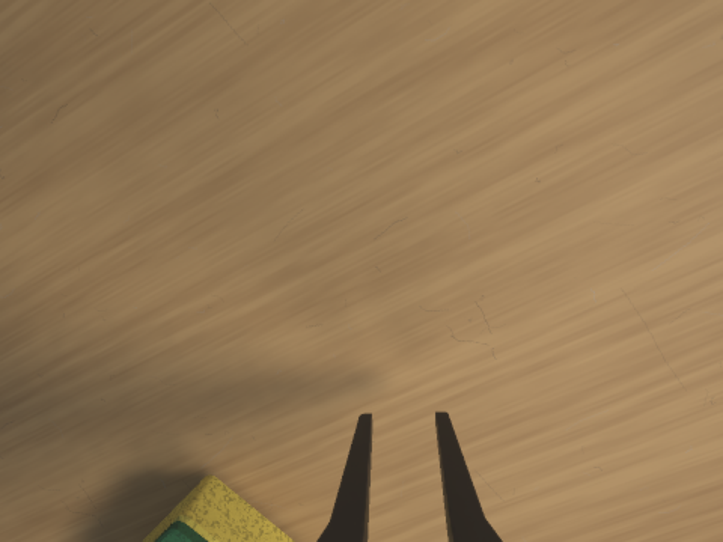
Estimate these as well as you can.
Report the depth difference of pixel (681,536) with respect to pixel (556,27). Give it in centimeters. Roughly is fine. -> It's 4cm deeper.
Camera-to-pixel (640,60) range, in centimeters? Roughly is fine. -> It's about 16cm away.
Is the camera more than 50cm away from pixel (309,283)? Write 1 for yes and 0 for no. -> 0
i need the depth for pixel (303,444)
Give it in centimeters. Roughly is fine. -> That's 22cm.
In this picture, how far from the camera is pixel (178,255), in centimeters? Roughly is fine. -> Pixel (178,255) sits about 20cm away.
